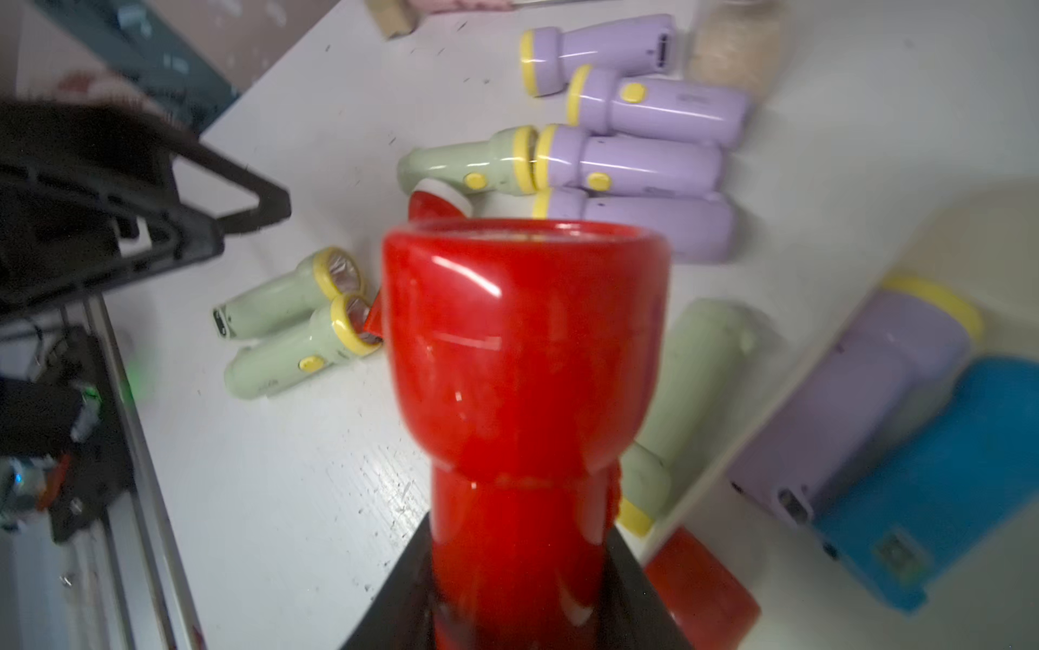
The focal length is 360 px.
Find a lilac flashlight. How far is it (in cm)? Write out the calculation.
Pixel: (629, 44)
Edge pixels: (521, 65), (674, 35)
Span in the image = √((674 − 521)² + (65 − 35)²) = 156 px
True span ≈ 11.9 cm
Depth = focal length × true span / span in the image = 360 × 11.9 / 156 = 27.5 cm
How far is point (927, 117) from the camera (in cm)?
23.4
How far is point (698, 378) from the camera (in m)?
0.19
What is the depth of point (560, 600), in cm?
6.0
